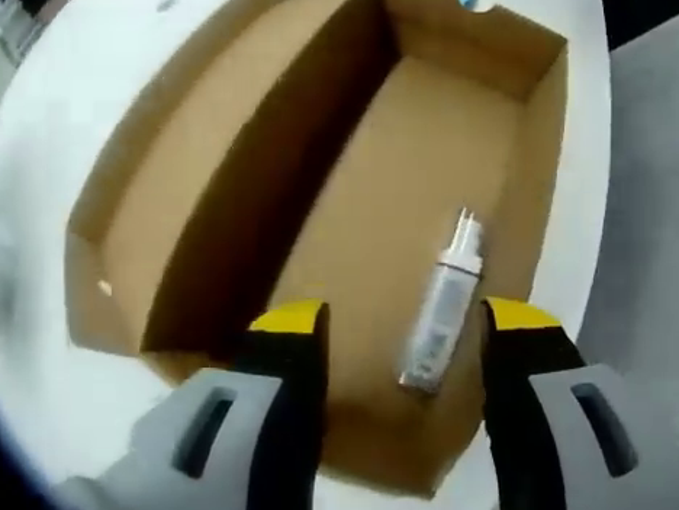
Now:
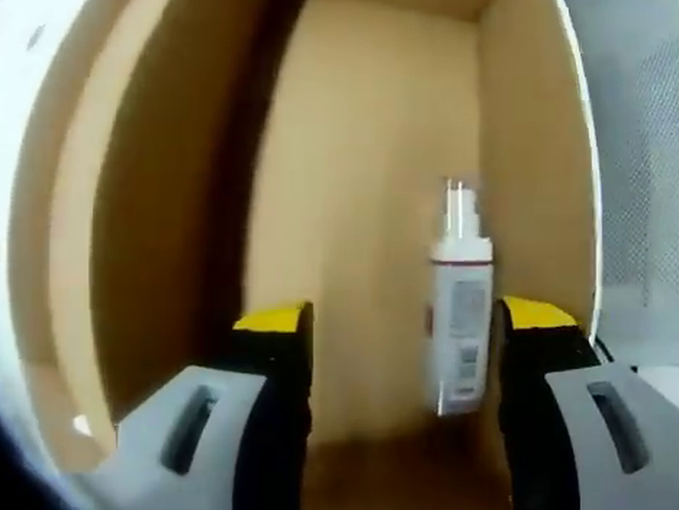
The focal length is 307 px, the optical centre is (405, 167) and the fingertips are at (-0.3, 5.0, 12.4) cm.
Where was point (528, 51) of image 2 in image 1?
[542, 132]
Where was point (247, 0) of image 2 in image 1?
[356, 52]
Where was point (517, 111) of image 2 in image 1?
[525, 171]
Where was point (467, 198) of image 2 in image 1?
[474, 226]
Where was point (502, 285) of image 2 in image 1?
[483, 293]
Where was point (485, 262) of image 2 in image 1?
[473, 274]
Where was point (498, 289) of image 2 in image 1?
[478, 295]
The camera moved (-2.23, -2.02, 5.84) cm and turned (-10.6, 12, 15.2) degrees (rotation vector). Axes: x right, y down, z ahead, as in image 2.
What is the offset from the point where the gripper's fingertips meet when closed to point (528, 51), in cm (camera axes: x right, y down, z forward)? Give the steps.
Same point in image 1: (542, 132)
Lens distortion: significant, but it mostly cancels in the depth
Without the rotation = (542, 132) rotated by (10.6, -12, -15.2) degrees = (455, 51)
Parallax in x = 455 − 528 = -73 px
Pixels from centre = 455 − 405 = 50 px
Depth = (focal length × move right − pixels from centre × move ahead) / parallax = (307 × (-2.23) − 50 × 5.84) / (-73) = (-684.61 − 292) / (-73) = -976.61 / (-73) = 13.4 cm
Right of the camera ≈ 6.0 cm
Down from the camera ≈ -5.6 cm
From the fingertips = (right, down, depth) − fingertips = (6.0, -5.6, 13.4) − (-0.3, 5.0, 12.4) = (6.3, -10.6, 1.0) cm
Would the fingertips close on that exact spot? no
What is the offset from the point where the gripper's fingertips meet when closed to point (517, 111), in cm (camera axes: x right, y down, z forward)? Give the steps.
Same point in image 1: (525, 171)
Lens distortion: small
Without the rotation = (525, 171) rotated by (10.6, -12, -15.2) degrees = (448, 93)
Parallax in x = 448 − 517 = -69 px
Pixels from centre = 448 − 405 = 43 px
Depth = (focal length × move right − pixels from centre × move ahead) / parallax = (307 × (-2.23) − 43 × 5.84) / (-69) = (-684.61 − 251.12) / (-69) = -935.73 / (-69) = 13.6 cm
Right of the camera ≈ 5.2 cm
Down from the camera ≈ -2.6 cm
From the fingertips = (right, down, depth) − fingertips = (5.2, -2.6, 13.6) − (-0.3, 5.0, 12.4) = (5.5, -7.6, 1.2) cm
Would the fingertips close on that exact spot? no
